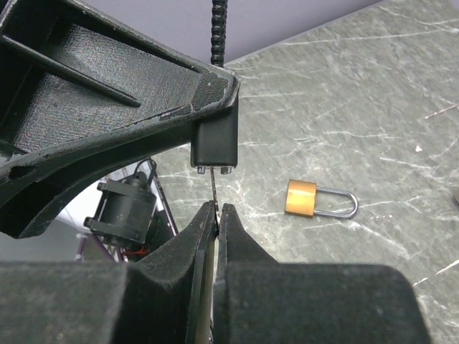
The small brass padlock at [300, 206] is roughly 4.8 cm across.
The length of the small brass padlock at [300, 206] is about 11.5 cm.
